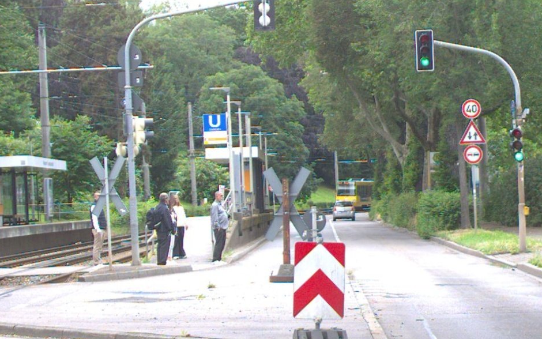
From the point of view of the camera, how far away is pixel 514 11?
62.6m

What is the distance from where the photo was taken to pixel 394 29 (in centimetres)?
7204

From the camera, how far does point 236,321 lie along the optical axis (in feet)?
76.0

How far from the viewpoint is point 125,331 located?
69.1 feet

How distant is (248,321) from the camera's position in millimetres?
23144

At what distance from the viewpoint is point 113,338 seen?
21.1 meters
